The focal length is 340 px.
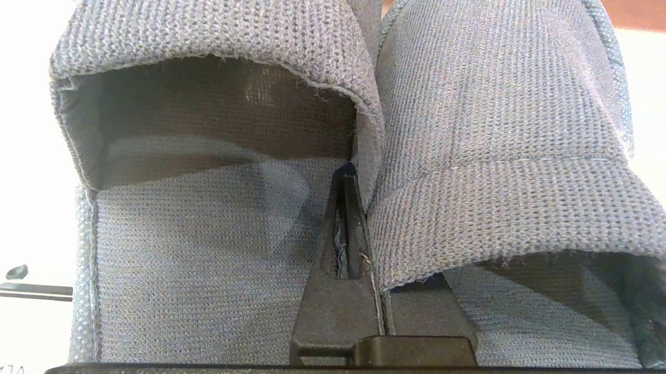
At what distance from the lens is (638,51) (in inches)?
25.88

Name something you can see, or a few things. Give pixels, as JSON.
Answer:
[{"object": "slippers", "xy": [218, 229]}]
